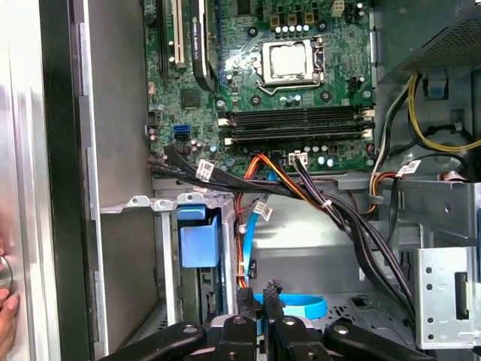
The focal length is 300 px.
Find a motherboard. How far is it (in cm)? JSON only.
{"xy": [251, 78], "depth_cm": 32.3}
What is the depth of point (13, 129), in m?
0.36
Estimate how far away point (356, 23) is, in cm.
31.3
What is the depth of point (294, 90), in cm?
32.0
